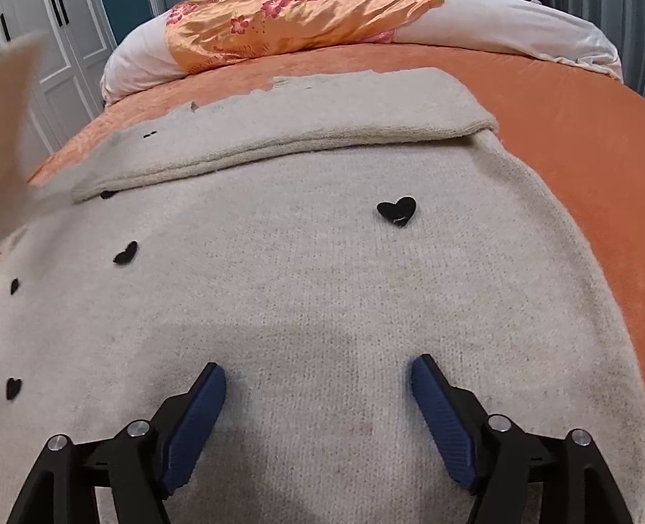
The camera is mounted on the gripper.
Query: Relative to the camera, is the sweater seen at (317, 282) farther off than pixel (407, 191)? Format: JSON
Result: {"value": false}
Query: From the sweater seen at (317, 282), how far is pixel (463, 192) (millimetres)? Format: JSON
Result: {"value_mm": 95}
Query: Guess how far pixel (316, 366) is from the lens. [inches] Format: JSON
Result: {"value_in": 4.1}
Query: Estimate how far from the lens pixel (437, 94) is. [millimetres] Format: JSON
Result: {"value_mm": 228}
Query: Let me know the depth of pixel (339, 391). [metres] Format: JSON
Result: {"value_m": 0.096}
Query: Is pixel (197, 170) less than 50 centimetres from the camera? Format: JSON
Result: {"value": true}
